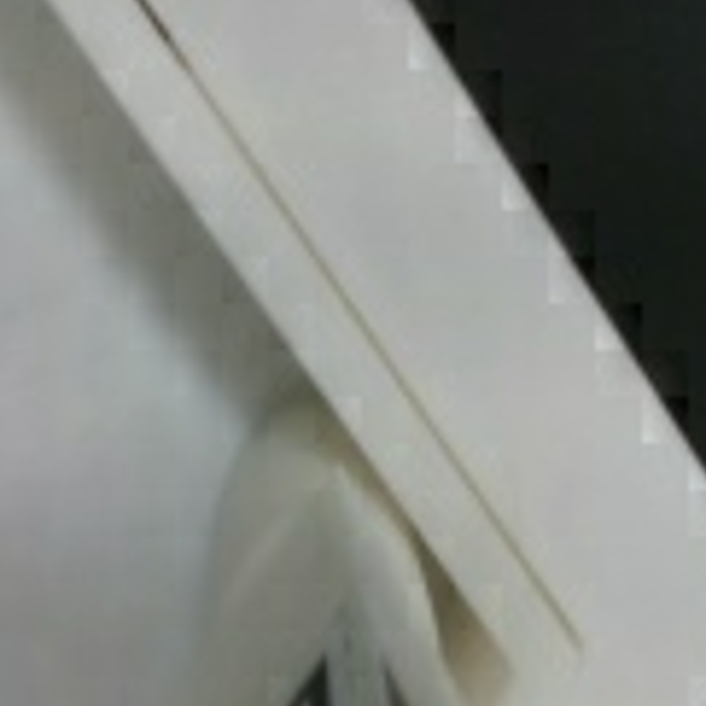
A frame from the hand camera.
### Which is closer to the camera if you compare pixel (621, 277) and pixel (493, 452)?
Pixel (493, 452)

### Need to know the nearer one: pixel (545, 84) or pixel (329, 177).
Pixel (329, 177)

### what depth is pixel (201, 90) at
110 millimetres

